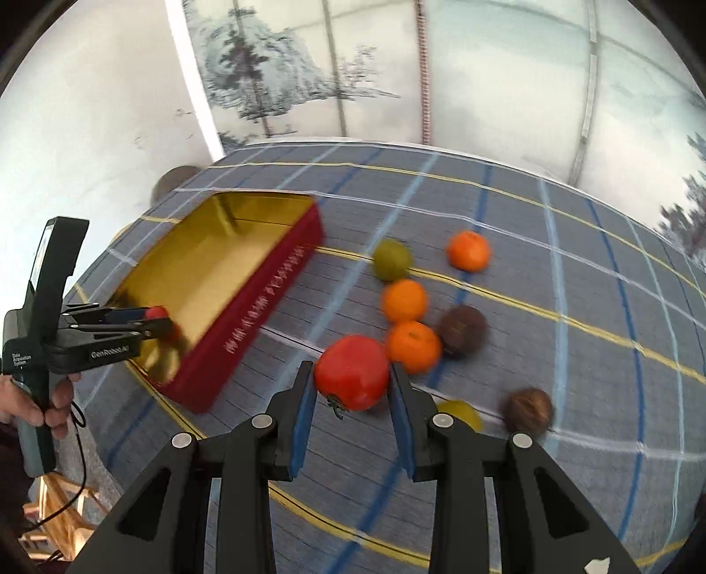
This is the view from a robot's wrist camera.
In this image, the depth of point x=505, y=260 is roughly 24.8 cm.
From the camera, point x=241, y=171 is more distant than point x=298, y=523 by 37.0 cm.
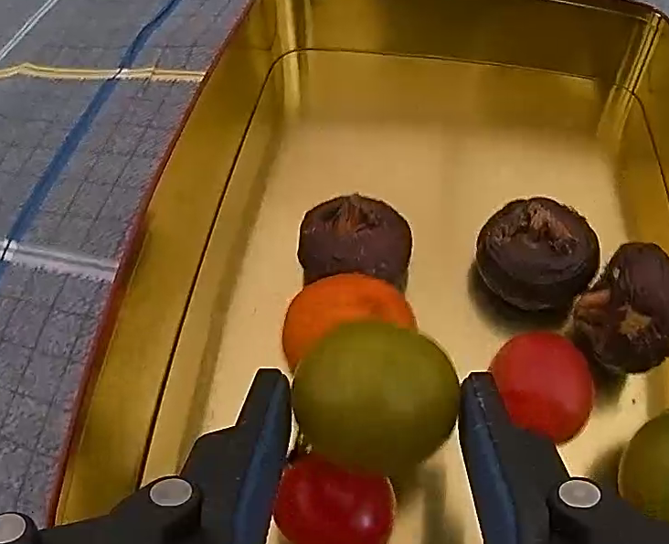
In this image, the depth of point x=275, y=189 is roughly 21.0 cm.
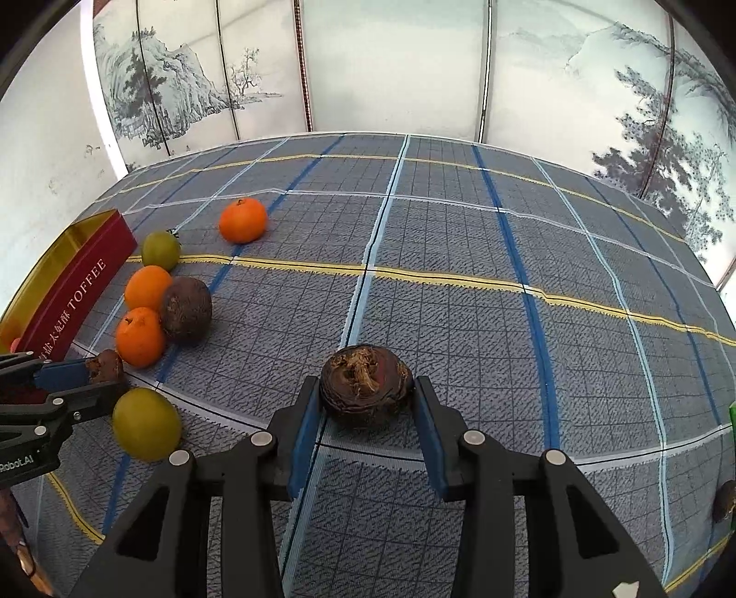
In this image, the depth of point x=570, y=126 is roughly 45.0 cm.
